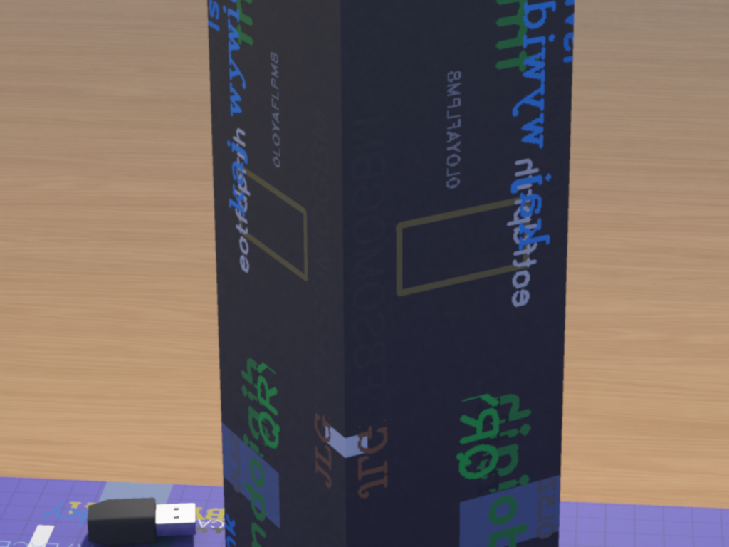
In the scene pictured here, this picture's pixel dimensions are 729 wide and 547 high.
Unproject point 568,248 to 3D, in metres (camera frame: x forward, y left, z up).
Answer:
(3.149, -0.272, 0.033)

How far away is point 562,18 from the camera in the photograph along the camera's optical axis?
22.54 inches

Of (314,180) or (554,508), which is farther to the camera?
(554,508)

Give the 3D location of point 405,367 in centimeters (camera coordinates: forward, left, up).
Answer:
(58.6, -1.0, -2.3)

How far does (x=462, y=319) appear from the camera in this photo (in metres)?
0.589

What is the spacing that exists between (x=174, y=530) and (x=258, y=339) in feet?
0.360

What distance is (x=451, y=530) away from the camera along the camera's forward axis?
2.005 feet

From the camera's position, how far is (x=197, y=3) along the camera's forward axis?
4229 millimetres

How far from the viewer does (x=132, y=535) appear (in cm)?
70.5

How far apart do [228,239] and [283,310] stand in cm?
3.3

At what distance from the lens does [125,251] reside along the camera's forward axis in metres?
3.150

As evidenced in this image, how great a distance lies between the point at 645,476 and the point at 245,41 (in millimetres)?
2008

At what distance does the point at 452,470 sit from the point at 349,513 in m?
0.030

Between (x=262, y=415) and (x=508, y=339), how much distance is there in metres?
0.073

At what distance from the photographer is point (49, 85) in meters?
3.804

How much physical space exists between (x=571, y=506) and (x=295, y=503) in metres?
0.137

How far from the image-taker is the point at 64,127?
3.612m

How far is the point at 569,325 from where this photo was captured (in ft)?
9.580

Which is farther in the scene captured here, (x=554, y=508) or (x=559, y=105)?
(x=554, y=508)

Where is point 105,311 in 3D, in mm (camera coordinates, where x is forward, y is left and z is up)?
(2968, 325, -48)
